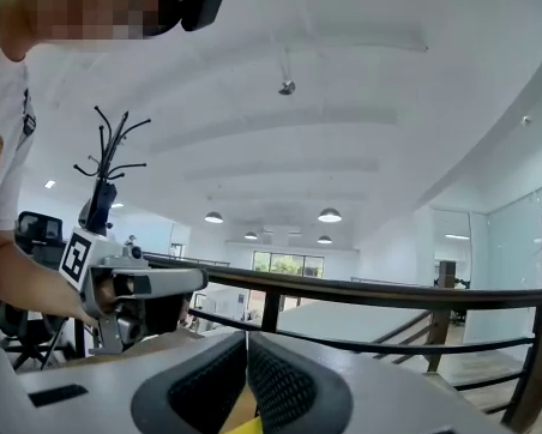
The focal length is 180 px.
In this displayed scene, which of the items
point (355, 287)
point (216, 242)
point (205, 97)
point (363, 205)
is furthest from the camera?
point (216, 242)

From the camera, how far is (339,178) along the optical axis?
511.4 centimetres

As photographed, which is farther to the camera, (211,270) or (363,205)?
(363,205)

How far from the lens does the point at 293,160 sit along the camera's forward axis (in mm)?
4712

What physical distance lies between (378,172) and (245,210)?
180.23 inches

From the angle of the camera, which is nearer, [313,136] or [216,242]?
[313,136]

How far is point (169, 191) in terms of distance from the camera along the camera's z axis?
6098 mm

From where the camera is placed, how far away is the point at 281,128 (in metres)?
3.855

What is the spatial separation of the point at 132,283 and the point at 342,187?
5.885 meters

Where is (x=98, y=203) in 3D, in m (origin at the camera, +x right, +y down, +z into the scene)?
(-0.830, -0.097, 0.664)

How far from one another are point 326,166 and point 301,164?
657 millimetres

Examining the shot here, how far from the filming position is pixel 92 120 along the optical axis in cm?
280.6

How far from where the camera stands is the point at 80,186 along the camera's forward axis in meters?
4.263

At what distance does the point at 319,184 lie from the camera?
17.897ft

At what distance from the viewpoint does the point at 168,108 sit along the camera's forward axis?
126.44 inches

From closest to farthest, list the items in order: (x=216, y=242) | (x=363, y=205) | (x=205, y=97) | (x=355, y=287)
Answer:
(x=355, y=287)
(x=205, y=97)
(x=363, y=205)
(x=216, y=242)

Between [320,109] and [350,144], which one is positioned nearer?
[320,109]

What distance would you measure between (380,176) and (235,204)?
483.3cm

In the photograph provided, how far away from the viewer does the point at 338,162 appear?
4607 millimetres

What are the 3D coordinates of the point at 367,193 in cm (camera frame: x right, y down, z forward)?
(302.7, -77.7, 553.6)

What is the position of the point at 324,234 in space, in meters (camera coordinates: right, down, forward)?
(2.087, 0.650, 7.042)

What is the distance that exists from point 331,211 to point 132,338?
4584 millimetres

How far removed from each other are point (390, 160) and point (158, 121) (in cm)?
539.3
